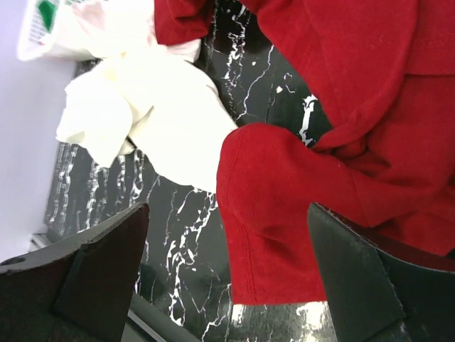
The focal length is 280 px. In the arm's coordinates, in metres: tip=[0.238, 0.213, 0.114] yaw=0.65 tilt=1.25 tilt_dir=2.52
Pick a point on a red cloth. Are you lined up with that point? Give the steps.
Red cloth: pixel (377, 60)
Where the gripper would land, going straight down: (294, 220)
Gap right in the picture ≈ 0.070 m
Gap up in the picture ≈ 0.095 m
Picture right, in the arm's axes = (cos(yaw), sin(yaw)) = (cos(0.65), sin(0.65)) = (0.796, 0.605)
Picture up, in the arm's axes = (-sin(yaw), cos(yaw)) = (-0.605, 0.796)
Move = gap right × picture right + gap up × picture up = 0.070 × (0.796, 0.605) + 0.095 × (-0.605, 0.796) = (-0.002, 0.118) m
Target = tip + move = (0.238, 0.213) + (-0.002, 0.118) = (0.236, 0.331) m
Length of the move = √((-0.002)² + 0.118²) = 0.118 m
Lined up (within 0.02 m)? 0.118 ≥ 0.02, so no
